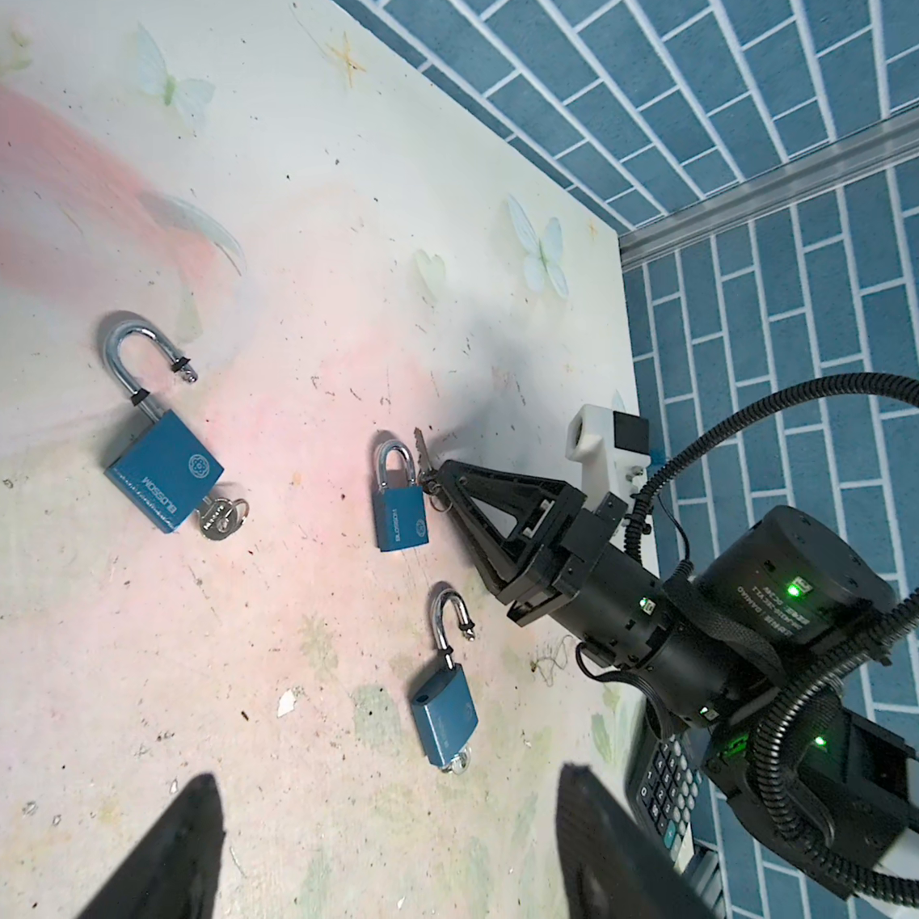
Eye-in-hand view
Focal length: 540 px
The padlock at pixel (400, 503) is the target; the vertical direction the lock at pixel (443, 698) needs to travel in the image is up.
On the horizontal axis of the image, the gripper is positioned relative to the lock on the left.
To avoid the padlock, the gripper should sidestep left.
